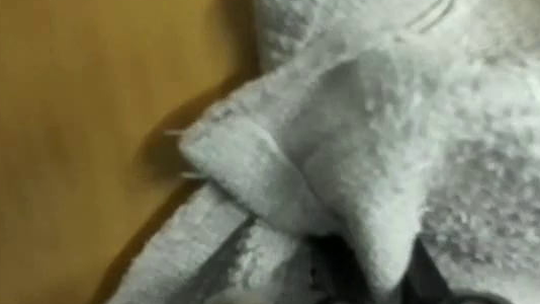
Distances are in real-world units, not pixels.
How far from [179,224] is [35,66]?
44mm

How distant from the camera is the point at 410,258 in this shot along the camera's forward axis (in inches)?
5.68

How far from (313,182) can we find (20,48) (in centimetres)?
6.3

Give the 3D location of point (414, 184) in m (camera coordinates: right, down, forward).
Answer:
(0.027, 0.006, 0.141)

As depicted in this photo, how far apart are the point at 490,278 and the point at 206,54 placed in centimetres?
7.5

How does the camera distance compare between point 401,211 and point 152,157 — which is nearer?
point 401,211

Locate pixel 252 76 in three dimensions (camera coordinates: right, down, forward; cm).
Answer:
(-0.4, -1.6, 16.0)

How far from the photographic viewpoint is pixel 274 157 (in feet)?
0.49

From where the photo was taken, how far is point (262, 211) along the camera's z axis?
153 millimetres

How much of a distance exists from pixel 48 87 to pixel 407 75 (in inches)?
2.78

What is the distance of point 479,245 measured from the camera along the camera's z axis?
0.493 feet

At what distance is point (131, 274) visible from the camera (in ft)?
0.53

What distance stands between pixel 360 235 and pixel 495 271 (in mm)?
32

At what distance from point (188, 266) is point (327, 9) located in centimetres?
6.1

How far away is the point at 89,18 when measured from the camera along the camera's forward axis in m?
0.15

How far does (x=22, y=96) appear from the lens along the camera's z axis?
148 mm

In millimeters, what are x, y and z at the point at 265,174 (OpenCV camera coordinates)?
(-1, 5, 151)

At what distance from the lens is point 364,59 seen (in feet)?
0.46

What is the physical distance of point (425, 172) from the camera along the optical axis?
5.64 inches
